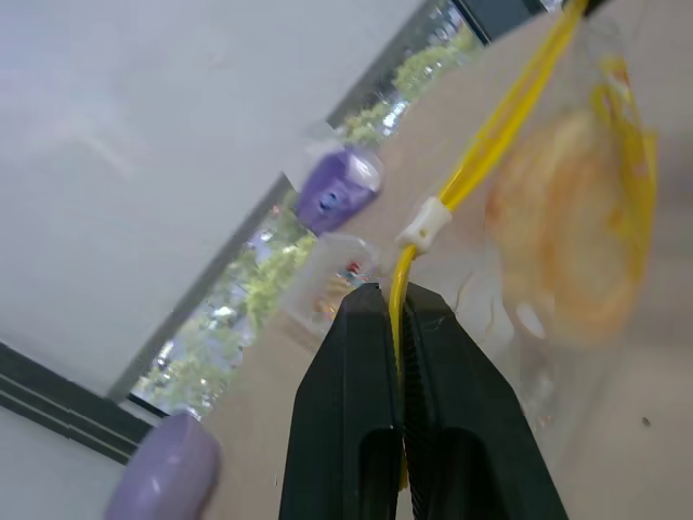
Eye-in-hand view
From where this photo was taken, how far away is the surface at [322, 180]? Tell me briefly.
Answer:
Approximately 56.4 cm.
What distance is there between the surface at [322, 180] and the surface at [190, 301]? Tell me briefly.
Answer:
The distance is about 33.0 cm.
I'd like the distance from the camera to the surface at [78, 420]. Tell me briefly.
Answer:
Roughly 60.9 cm.
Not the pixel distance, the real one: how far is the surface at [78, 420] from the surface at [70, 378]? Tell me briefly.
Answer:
approx 6.9 cm
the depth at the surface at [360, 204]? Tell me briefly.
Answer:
The surface at [360, 204] sits about 55.0 cm away.
